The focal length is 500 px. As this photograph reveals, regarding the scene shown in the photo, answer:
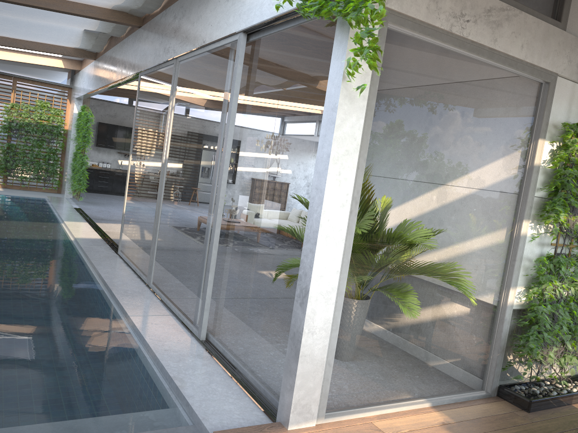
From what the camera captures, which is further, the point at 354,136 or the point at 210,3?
the point at 210,3

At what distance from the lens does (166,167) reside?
5847mm

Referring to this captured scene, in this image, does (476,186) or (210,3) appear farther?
(210,3)

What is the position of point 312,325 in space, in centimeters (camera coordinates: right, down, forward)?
(15, 67, 309)

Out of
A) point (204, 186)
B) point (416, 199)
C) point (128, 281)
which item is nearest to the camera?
point (416, 199)

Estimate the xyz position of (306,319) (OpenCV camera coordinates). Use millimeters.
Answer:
(105, 629, 3057)

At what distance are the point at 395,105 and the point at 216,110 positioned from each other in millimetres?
1967

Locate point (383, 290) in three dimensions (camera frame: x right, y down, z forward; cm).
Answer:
(64, 51, 341)

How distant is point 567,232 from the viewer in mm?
4088

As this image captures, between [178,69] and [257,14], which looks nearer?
[257,14]

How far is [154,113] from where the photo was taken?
6.50 m

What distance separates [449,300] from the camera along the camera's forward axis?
148 inches

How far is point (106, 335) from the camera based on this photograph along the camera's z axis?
447cm

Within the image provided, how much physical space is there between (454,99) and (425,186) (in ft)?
2.09

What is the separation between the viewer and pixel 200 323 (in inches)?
178

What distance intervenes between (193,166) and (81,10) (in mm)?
3759

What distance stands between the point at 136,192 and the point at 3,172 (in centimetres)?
894

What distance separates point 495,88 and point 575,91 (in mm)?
951

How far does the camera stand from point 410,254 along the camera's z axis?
3.49 metres

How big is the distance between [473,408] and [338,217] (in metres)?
2.01

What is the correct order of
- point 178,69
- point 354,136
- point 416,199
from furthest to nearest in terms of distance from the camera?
point 178,69 > point 416,199 > point 354,136

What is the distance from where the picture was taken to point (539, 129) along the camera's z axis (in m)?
3.93

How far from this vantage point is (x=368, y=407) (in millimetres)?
3513
